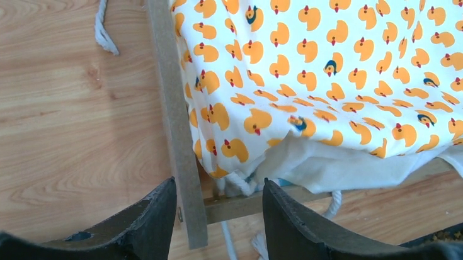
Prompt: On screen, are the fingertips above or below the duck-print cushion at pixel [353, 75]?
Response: below

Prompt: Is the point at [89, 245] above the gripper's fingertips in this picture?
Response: no

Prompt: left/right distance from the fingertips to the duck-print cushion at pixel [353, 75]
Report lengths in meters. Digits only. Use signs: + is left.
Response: -0.099

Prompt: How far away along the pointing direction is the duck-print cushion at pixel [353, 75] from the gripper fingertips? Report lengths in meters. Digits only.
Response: 0.092

